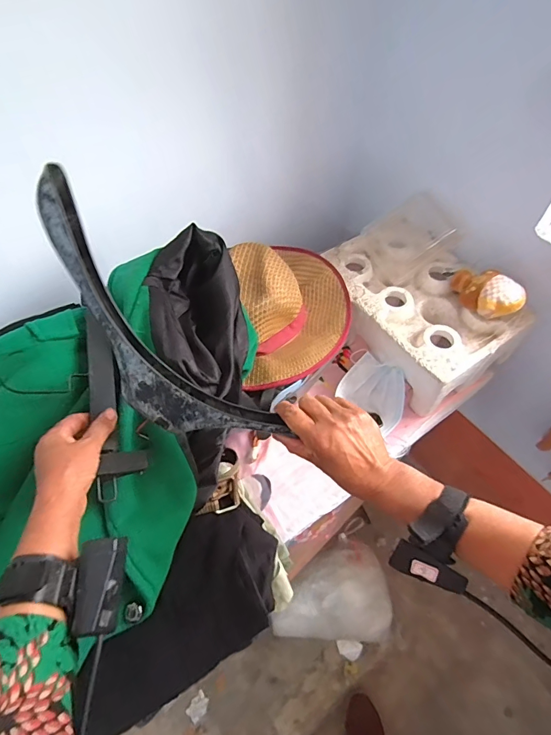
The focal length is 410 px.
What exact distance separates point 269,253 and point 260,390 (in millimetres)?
255

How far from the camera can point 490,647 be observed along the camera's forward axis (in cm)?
113.1

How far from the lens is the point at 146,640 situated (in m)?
0.493

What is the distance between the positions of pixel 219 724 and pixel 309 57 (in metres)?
1.623

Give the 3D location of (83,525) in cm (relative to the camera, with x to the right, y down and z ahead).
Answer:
(-22.7, 18.7, 48.4)

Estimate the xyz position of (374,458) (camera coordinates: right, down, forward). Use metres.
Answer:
(0.103, 0.095, 0.432)

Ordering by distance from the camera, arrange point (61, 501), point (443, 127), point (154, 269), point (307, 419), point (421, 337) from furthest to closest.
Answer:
point (443, 127) > point (421, 337) > point (154, 269) > point (307, 419) > point (61, 501)

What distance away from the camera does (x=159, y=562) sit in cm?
50.3

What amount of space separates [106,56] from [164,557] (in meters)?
0.937

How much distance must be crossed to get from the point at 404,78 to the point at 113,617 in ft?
3.108

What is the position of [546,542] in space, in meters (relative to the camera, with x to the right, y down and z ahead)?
(0.229, 0.148, 0.351)

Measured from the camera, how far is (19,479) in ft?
1.600

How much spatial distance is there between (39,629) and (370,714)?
112.3 centimetres

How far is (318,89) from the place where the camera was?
86.5cm

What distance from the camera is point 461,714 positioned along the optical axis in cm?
110.6

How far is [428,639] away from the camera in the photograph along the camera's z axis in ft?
3.913

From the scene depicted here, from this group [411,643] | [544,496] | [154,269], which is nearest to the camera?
[154,269]

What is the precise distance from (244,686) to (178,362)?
1.122 metres

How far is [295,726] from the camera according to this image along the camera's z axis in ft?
3.566

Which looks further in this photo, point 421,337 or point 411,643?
point 411,643

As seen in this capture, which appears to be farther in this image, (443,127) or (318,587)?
(318,587)

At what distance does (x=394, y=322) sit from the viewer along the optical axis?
73.9 centimetres

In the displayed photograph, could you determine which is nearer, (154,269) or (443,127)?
(154,269)
